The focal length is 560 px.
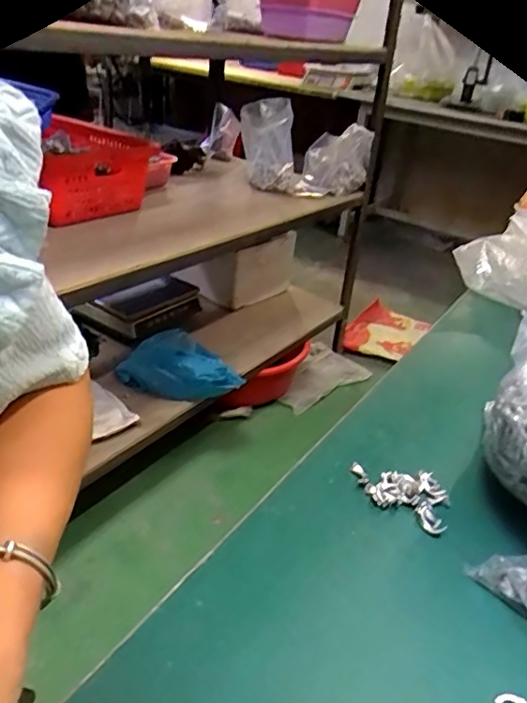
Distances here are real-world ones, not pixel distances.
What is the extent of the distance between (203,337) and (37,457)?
52.25 inches

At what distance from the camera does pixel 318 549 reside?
329 mm

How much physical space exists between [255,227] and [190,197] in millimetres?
292

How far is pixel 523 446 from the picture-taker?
308 millimetres

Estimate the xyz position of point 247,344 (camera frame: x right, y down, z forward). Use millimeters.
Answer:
(-48, -20, 1610)

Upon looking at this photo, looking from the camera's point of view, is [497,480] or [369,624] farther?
[497,480]

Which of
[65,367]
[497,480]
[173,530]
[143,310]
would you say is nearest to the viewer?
[65,367]

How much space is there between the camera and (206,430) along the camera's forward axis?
4.933ft

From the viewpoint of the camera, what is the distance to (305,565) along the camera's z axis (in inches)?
12.55

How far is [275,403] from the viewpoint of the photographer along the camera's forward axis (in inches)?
65.95

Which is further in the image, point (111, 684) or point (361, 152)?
point (361, 152)

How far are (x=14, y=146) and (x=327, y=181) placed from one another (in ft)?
4.873

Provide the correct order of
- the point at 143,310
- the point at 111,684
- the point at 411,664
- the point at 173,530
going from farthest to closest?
1. the point at 143,310
2. the point at 173,530
3. the point at 411,664
4. the point at 111,684

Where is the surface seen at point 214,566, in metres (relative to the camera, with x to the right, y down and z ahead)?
(-0.027, 0.119, 0.308)

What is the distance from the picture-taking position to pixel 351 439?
417 mm

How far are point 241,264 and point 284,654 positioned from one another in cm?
147.1

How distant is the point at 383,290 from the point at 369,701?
2309 mm

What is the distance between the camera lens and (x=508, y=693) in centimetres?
26.0

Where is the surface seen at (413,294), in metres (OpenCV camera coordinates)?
(0.605, -0.229, 2.246)

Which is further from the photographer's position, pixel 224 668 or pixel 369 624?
pixel 369 624

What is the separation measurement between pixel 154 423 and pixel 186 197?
70.9 cm

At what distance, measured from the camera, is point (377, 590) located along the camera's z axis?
31.0cm

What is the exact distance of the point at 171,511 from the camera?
4.128ft
